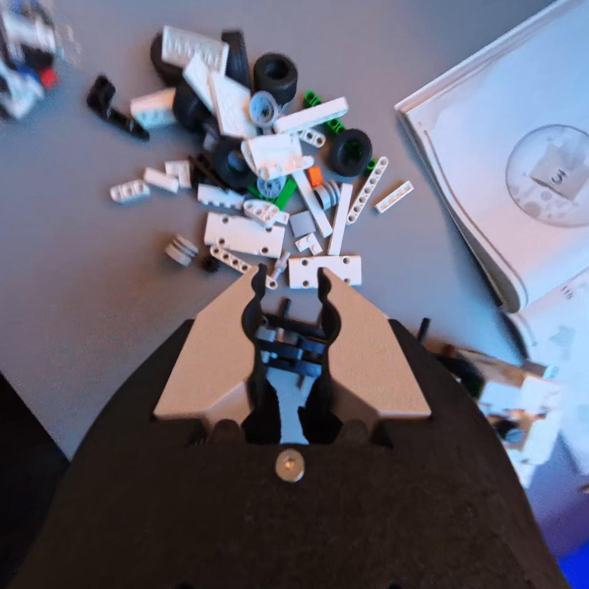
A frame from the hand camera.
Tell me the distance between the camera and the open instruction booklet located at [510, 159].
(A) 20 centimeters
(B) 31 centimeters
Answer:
A
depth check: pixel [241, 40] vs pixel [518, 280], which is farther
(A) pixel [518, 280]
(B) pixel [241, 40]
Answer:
A
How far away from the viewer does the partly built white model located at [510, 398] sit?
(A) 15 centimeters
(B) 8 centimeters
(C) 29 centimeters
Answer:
A
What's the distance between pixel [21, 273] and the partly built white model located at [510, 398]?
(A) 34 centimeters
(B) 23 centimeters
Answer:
A
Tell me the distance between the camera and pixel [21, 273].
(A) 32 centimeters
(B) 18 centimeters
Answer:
B
